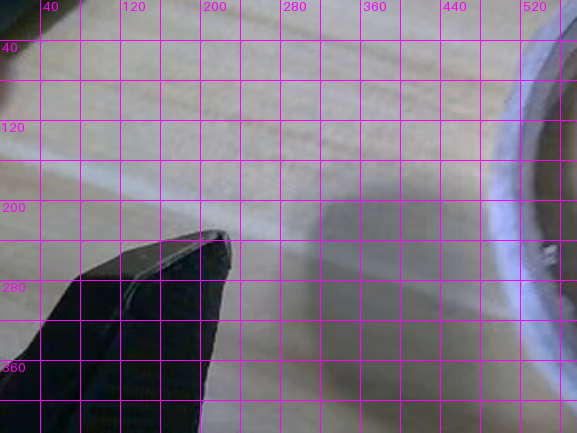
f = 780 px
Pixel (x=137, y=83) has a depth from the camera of 133 mm.
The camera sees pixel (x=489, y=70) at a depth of 123 mm.
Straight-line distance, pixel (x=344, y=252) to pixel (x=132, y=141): 39 mm.
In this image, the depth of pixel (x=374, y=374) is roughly 116 mm.
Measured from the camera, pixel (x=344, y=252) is 121 mm away.
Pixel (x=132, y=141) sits 131 mm from the camera.
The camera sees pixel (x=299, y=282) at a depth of 121 mm.
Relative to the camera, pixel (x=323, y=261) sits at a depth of 121 mm.
